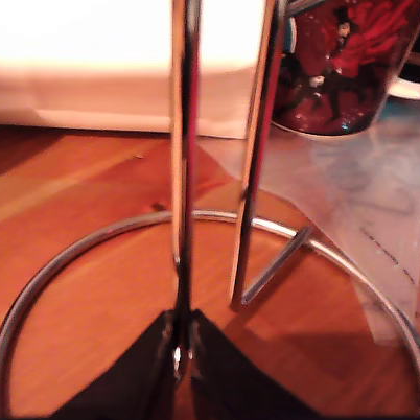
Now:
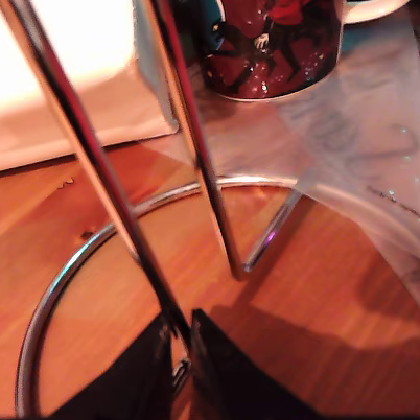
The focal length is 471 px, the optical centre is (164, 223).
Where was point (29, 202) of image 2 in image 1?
[100, 164]
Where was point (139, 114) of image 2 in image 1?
[224, 112]
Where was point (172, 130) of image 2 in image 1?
[243, 136]
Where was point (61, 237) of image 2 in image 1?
[133, 202]
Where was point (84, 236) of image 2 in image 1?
[157, 206]
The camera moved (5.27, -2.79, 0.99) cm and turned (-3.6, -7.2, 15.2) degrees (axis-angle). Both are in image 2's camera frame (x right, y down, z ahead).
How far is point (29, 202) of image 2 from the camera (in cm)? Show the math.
In image 1: (100, 164)
Lens distortion: small
Without the rotation = (100, 164) rotated by (3.6, 7.2, -15.2) degrees = (142, 146)
Parallax in x = 142 - 29 = 113 px
Pixels from centre = 142 - 164 = -22 px
Depth = (focal length * move right - pixels from centre * move ahead) / parallax = (471 * 5.27 - (-22) * 0.99) / 113 = (2482.17 - (-21.78)) / 113 = 2503.95 / 113 = 22.2 cm
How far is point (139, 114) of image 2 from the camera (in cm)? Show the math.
In image 1: (224, 112)
Lens distortion: small
Without the rotation = (224, 112) rotated by (3.6, 7.2, -15.2) degrees = (250, 58)
Parallax in x = 250 - 139 = 111 px
Pixels from centre = 250 - 164 = 86 px
Depth = (focal length * move right - pixels from centre * move ahead) / parallax = (471 * 5.27 - 86 * 0.99) / 111 = (2482.17 - 85.14) / 111 = 2397.03 / 111 = 21.6 cm
